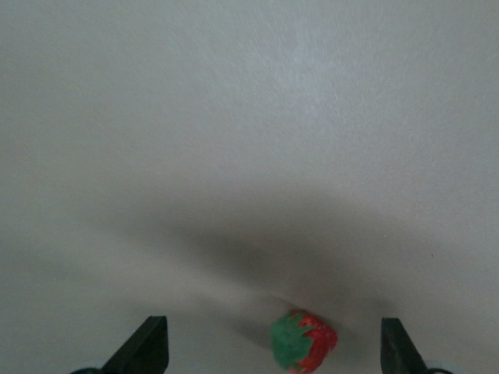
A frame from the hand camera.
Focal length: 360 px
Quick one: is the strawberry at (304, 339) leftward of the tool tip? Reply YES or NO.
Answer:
NO
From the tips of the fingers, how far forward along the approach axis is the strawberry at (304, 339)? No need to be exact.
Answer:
2 centimetres
